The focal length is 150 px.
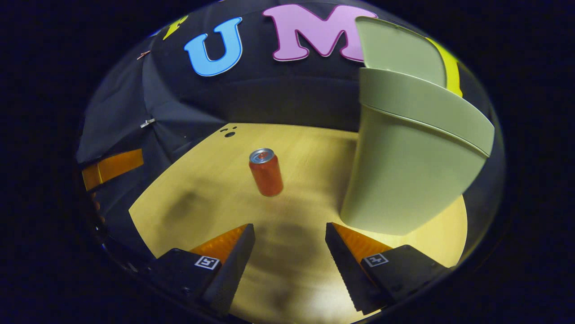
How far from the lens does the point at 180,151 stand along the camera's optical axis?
2.544 feet

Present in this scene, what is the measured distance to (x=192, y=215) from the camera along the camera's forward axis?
0.304 m

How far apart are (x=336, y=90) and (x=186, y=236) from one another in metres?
0.637

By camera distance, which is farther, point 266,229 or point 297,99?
point 297,99

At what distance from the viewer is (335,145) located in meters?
0.468

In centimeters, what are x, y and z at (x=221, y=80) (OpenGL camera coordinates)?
(-27.5, 40.4, -45.4)

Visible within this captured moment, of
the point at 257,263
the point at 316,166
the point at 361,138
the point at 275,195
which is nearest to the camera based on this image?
the point at 361,138

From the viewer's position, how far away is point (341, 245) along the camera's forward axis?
3.78 inches

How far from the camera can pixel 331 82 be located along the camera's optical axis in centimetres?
36.1

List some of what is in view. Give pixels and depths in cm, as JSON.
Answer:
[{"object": "can", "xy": [266, 172], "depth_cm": 28.6}, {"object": "bin", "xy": [404, 170], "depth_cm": 11.8}]

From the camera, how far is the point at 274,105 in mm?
540

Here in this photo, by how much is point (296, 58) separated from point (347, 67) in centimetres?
15.4

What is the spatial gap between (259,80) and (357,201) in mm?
523

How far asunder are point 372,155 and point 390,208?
0.105m

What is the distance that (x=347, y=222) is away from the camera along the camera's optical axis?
9.62 inches

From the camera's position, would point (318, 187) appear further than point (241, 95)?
No

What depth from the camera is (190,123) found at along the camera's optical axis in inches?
27.77

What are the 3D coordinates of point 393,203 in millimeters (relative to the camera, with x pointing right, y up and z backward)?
(146, -57, -154)
